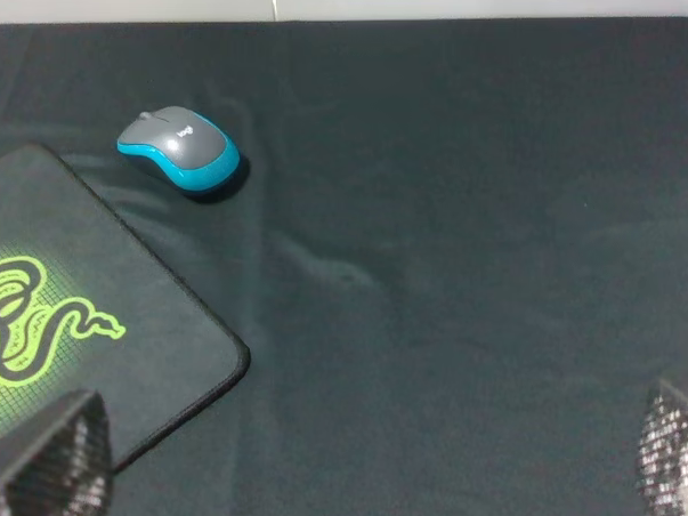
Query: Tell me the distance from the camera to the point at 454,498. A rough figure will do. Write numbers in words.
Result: Three hundred forty-six millimetres
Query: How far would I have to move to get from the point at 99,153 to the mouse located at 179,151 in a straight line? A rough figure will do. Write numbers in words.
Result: Ninety-five millimetres
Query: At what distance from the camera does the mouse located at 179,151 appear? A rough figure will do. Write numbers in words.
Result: Four hundred sixty-four millimetres
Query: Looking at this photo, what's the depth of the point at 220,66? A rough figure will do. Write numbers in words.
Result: Five hundred ninety-one millimetres
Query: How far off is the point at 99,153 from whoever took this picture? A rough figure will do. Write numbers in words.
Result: Five hundred twenty-four millimetres
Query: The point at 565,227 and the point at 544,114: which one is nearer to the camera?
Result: The point at 565,227
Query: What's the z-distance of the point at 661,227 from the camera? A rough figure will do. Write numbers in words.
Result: Four hundred fifty-six millimetres
